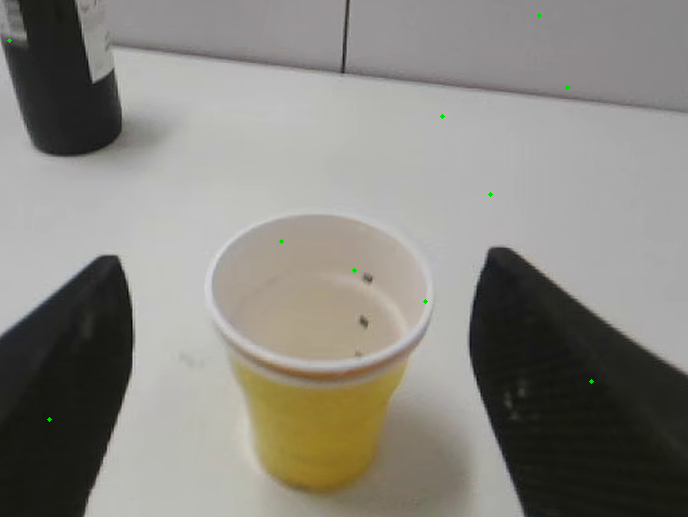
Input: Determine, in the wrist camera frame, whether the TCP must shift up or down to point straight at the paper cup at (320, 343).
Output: Down
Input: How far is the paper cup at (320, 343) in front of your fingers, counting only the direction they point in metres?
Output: 0.087 metres
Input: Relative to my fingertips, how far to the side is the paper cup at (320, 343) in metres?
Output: 0.006 metres to the right
